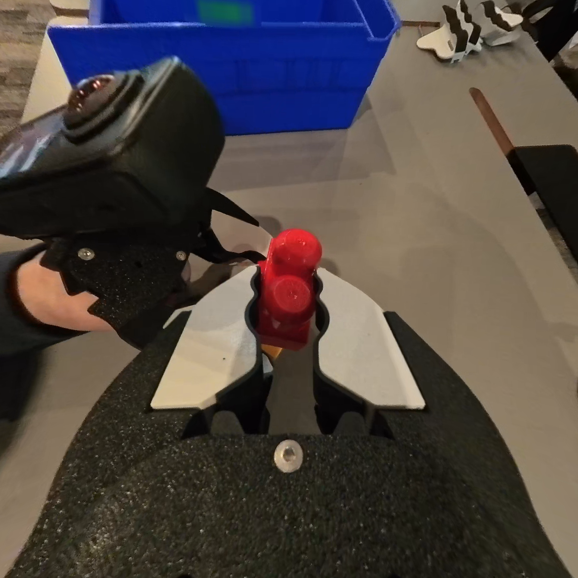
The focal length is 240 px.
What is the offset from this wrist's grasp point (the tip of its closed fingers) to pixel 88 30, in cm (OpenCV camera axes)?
(-14.7, -18.0, 3.6)

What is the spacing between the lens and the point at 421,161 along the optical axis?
0.305 m

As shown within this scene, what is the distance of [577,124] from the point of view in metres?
0.357

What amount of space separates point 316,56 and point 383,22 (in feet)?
0.248

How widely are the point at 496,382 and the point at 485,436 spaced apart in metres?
0.225

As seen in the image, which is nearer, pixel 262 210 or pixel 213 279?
pixel 213 279

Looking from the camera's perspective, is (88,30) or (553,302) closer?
(88,30)

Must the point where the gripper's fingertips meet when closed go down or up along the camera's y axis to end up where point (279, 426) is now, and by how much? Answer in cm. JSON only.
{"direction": "down", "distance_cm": 12.0}

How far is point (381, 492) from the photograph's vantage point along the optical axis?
4.4 centimetres

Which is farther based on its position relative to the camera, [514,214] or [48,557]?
[514,214]

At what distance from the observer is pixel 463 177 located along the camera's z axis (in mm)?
302

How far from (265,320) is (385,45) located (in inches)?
11.01

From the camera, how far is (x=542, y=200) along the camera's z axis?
300 mm

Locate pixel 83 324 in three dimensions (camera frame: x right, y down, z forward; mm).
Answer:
(-123, 21, 145)

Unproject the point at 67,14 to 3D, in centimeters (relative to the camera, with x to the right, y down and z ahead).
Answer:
(-30.8, -38.1, 33.7)

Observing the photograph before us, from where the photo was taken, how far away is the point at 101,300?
0.378 ft

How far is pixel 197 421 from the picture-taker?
0.199ft

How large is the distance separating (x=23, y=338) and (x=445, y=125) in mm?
491

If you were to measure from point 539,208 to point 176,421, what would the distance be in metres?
0.436

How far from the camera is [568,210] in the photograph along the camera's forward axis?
297 mm

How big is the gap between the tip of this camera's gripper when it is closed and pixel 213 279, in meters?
0.112

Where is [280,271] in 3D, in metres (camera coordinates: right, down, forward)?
(-0.005, -0.010, 0.135)

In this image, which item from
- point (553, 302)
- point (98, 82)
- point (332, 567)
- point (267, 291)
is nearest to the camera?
point (332, 567)

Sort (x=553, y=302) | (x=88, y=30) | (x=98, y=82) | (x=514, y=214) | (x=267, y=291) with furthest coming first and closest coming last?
1. (x=514, y=214)
2. (x=553, y=302)
3. (x=88, y=30)
4. (x=267, y=291)
5. (x=98, y=82)

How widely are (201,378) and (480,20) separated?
2.124ft

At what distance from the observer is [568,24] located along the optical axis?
1393 millimetres

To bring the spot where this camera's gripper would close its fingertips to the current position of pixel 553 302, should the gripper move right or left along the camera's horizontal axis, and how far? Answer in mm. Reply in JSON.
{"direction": "right", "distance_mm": 277}
